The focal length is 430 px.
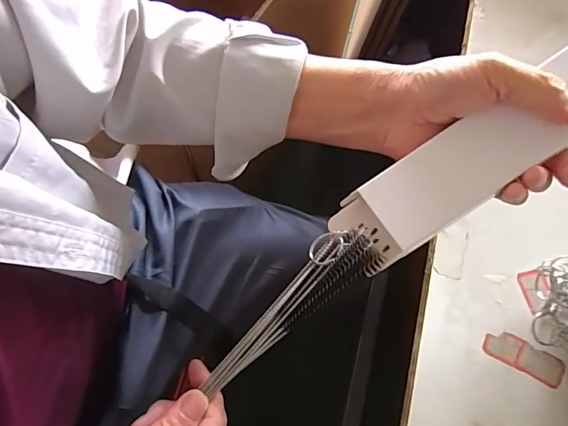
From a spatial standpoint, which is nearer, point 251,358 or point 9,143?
point 9,143

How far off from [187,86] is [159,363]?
0.260 metres

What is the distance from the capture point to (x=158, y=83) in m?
0.308

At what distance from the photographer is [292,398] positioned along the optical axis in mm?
730

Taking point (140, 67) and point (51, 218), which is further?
point (140, 67)

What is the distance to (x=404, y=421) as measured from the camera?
1.063ft

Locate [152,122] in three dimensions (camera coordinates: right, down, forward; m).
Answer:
(-0.104, -0.071, 0.333)

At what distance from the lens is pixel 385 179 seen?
0.938 feet

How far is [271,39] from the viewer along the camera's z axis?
0.311 metres

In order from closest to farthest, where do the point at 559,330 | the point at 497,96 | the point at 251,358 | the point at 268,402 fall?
the point at 497,96 → the point at 251,358 → the point at 559,330 → the point at 268,402

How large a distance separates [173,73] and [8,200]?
0.154m

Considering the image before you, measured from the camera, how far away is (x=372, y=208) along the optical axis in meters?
0.284

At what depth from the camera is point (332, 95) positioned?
305 mm

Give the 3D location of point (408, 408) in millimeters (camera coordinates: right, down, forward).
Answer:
(94, 149, 327)

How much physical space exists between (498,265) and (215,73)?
27.5cm

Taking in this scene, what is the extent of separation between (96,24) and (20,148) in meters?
0.119

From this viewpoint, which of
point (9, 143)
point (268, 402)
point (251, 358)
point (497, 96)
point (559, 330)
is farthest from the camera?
point (268, 402)

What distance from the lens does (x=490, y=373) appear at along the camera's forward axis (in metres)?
0.332

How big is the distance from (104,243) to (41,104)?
97 mm

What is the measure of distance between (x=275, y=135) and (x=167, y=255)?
0.591 ft

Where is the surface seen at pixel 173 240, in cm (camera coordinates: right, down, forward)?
(-11.5, 2.8, 44.0)

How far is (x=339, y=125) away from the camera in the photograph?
31.2 cm

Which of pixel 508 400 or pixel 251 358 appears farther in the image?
pixel 508 400
